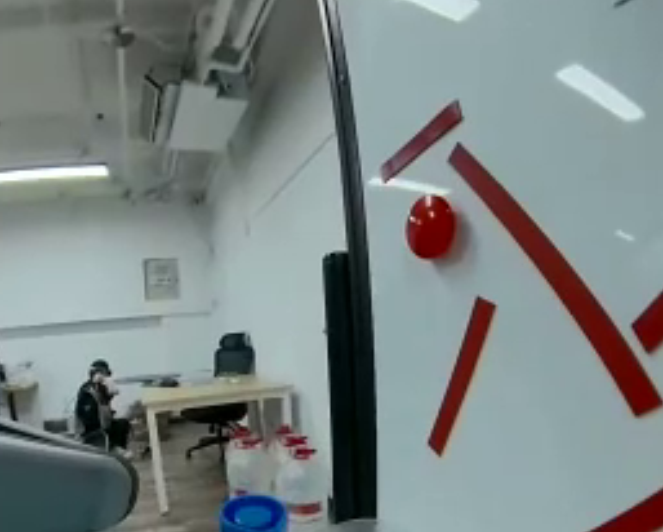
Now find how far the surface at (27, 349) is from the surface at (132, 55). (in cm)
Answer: 350.6 cm
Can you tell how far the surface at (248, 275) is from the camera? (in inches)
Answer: 145.7 in
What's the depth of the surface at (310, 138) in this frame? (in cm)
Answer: 245.3 cm
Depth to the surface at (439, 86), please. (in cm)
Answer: 19.0 cm
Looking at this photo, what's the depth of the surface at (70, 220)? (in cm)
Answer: 408.3 cm
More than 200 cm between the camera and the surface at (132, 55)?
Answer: yep
